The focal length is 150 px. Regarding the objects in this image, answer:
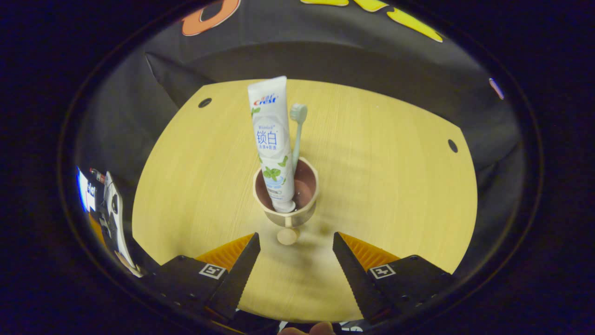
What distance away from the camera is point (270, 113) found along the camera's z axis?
117 mm

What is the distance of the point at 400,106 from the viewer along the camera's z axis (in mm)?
334

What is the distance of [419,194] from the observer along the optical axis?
0.752 feet

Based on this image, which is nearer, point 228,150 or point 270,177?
point 270,177

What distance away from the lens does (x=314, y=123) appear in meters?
0.308

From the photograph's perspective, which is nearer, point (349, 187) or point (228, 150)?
point (349, 187)

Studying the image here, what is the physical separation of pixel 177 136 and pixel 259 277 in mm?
481

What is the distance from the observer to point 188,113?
0.378 m

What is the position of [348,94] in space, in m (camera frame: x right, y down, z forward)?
(0.142, -0.245, 0.351)

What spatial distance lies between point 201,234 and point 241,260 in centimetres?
21.0

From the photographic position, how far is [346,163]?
27.2 centimetres

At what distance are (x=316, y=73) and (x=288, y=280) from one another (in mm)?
572

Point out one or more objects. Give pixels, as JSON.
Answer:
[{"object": "cup", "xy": [305, 191]}]

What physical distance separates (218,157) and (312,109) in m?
0.247

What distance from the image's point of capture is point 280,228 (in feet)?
0.735

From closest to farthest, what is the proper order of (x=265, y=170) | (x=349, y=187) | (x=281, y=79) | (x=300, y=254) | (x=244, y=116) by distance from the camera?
(x=281, y=79), (x=265, y=170), (x=300, y=254), (x=349, y=187), (x=244, y=116)

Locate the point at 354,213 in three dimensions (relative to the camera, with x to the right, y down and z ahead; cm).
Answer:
(9.6, 8.1, 23.3)

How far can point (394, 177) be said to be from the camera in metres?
0.250
